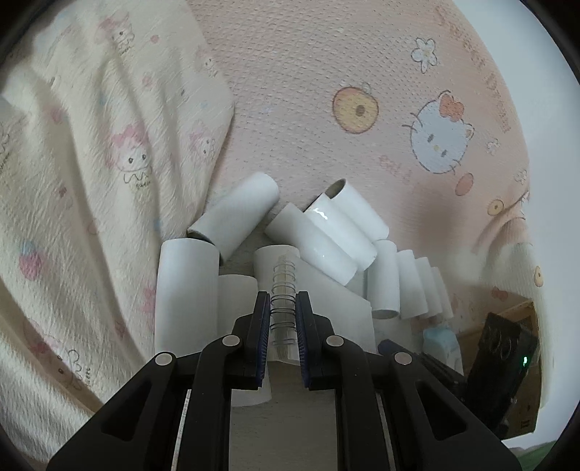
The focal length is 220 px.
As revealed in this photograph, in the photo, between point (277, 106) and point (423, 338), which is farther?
point (423, 338)

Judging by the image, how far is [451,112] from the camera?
0.253m

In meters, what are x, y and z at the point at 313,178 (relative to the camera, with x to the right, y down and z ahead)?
(0.035, -0.078, 0.274)

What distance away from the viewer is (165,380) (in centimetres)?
5.4

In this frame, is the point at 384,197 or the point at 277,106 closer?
the point at 277,106

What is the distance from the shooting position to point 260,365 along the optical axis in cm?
7.0

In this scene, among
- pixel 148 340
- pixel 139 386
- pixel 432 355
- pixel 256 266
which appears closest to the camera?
pixel 139 386

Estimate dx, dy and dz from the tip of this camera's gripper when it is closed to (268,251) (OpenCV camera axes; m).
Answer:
(-0.015, -0.025, 0.054)

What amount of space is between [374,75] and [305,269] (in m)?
0.248

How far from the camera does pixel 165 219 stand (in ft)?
0.439

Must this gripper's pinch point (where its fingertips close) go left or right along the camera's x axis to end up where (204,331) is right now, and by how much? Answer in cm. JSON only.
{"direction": "left", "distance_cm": 4.9}

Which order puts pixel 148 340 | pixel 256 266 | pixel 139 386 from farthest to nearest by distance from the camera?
1. pixel 256 266
2. pixel 148 340
3. pixel 139 386

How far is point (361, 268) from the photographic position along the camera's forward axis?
0.816 ft

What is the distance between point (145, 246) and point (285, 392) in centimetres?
16.9

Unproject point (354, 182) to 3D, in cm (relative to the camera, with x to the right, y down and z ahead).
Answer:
(9.7, -8.1, 29.9)

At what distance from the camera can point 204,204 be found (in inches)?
8.06

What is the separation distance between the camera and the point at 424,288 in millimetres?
283

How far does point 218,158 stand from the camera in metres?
0.231

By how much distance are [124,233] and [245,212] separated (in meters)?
0.107

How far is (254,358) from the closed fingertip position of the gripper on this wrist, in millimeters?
61

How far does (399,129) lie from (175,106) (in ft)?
0.945

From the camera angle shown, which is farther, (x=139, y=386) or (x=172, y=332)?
(x=172, y=332)

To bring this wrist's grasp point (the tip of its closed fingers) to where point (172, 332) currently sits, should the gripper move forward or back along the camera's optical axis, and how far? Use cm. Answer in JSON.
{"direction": "back", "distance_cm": 2.2}

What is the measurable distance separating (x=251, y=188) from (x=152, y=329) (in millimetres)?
145

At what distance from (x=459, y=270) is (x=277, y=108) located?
58.4 centimetres

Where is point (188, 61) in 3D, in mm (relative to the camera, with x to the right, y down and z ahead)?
(-91, -166, 143)

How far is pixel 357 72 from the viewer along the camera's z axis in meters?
0.200
